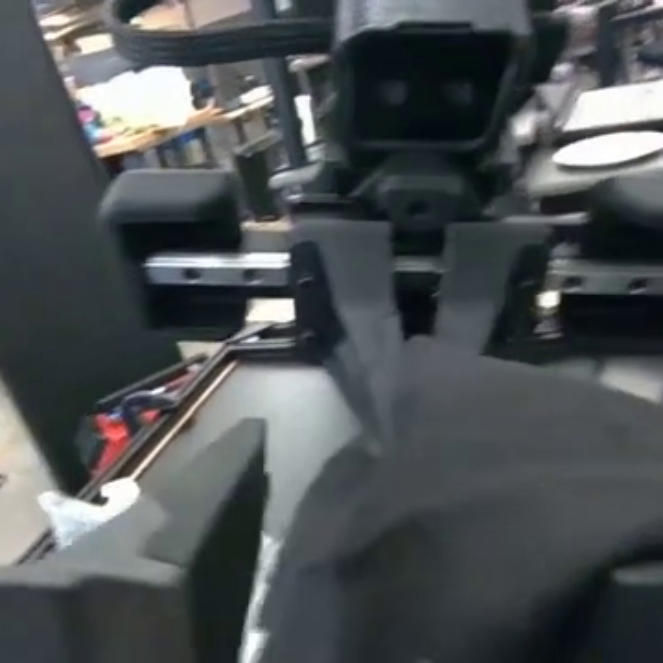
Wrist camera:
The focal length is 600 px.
Prompt: How far is the dark cloth near column 544, row 481 laterally from where the fingertips are? Measure in cm. Don't use digits.
Response: right two centimetres

